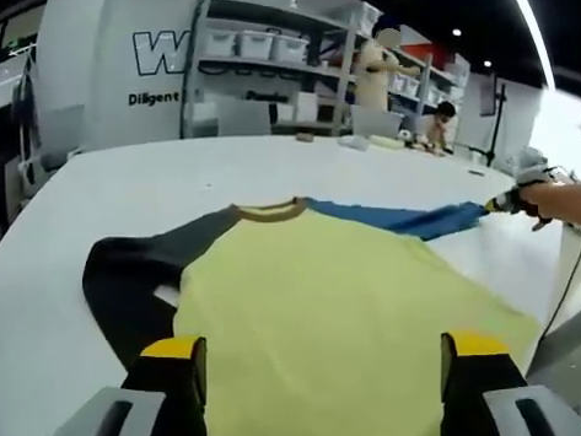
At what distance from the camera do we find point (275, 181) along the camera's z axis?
596 mm

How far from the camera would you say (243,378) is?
17.3 centimetres

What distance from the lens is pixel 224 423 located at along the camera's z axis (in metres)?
0.136

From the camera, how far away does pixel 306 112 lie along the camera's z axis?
2.455 metres

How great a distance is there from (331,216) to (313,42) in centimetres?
307.7

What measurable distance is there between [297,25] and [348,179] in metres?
2.534

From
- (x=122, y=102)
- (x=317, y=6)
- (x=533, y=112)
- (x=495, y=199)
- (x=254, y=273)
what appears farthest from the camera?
(x=533, y=112)

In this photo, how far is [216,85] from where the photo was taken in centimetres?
238.5

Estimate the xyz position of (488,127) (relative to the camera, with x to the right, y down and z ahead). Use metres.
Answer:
(3.989, -1.939, 3.988)

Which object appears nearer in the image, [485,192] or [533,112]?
[485,192]

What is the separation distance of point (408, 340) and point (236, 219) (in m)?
0.287

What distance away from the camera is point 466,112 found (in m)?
4.468

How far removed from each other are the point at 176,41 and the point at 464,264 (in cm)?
281.1

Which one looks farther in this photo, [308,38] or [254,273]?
[308,38]

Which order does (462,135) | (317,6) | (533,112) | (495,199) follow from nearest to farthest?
1. (495,199)
2. (317,6)
3. (533,112)
4. (462,135)

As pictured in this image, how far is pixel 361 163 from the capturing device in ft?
2.777

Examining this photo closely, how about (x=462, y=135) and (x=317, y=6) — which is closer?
(x=317, y=6)

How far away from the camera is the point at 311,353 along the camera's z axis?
7.82 inches

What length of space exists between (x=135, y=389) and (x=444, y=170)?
1.221 metres

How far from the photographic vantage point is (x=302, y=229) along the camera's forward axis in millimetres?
386

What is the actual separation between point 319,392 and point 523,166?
52.0cm

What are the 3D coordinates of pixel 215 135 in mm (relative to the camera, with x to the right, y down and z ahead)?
(-613, -652, 1962)

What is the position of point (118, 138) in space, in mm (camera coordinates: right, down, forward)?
(-1704, -764, 2051)
